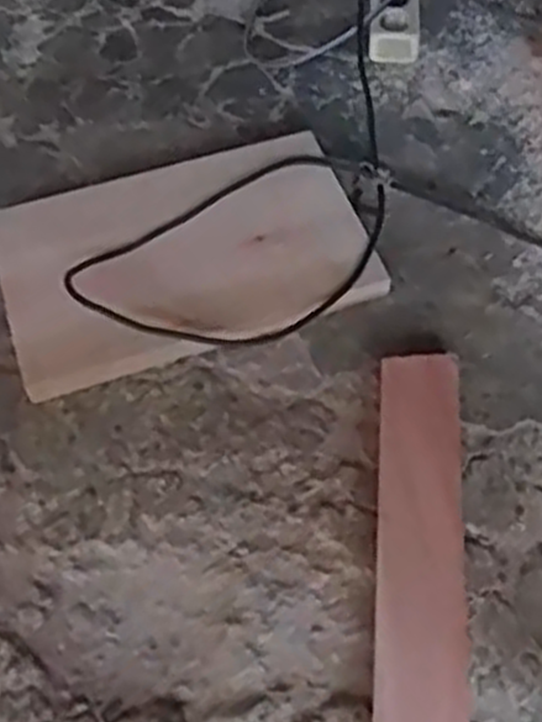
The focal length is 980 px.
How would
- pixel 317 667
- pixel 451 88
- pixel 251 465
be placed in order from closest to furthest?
pixel 317 667 → pixel 251 465 → pixel 451 88

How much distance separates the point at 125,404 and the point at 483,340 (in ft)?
1.053

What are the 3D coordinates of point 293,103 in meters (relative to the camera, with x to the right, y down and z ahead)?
(0.024, -0.283, 1.052)

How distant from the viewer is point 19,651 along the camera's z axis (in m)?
0.751

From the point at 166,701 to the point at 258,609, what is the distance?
91mm

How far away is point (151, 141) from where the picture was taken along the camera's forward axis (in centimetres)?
102.3

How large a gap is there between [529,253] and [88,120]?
19.32 inches

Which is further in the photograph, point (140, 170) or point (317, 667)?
point (140, 170)

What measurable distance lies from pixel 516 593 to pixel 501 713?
0.084 m

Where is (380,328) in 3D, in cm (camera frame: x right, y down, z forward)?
(9.9, -3.0, 88.4)

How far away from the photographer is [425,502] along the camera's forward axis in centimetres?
77.9

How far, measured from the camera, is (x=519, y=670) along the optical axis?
28.54 inches

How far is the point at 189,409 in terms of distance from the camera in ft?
2.775

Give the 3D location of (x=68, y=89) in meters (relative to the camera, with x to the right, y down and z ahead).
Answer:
(-0.225, -0.302, 1.073)

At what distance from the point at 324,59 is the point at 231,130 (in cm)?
13.8

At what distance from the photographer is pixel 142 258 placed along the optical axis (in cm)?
89.0

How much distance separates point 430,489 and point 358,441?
7.9 cm

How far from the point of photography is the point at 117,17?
1146mm

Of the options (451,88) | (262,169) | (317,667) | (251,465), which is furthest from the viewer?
(451,88)

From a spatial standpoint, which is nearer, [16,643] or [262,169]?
[16,643]

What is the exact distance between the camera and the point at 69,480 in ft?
2.671

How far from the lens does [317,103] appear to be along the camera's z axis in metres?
1.054

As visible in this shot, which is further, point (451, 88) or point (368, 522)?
point (451, 88)
